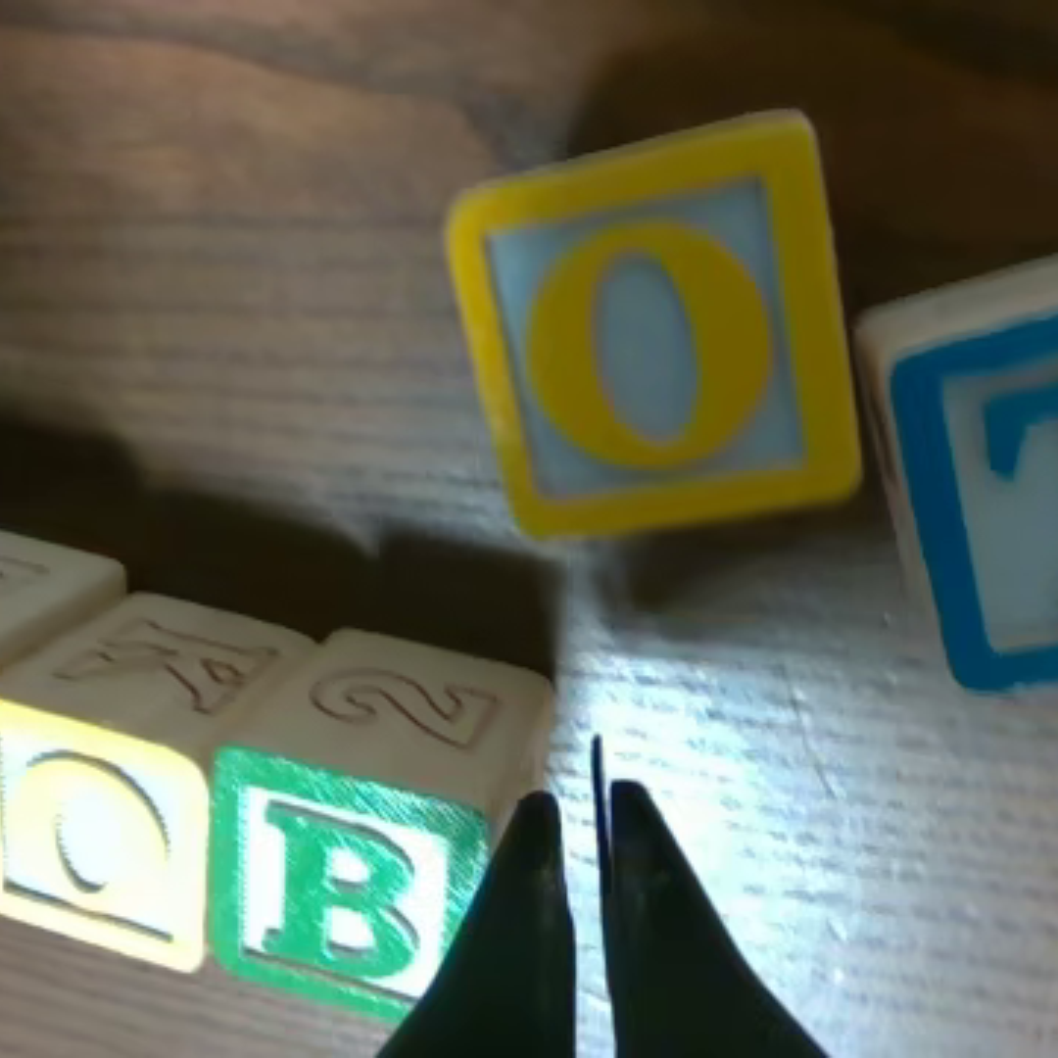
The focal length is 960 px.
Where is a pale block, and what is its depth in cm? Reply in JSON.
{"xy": [101, 721], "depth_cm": 10.1}
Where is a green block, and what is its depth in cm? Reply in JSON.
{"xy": [348, 856], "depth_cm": 9.7}
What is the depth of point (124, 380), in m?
0.122
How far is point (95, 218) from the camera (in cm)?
11.7
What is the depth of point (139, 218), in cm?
11.6
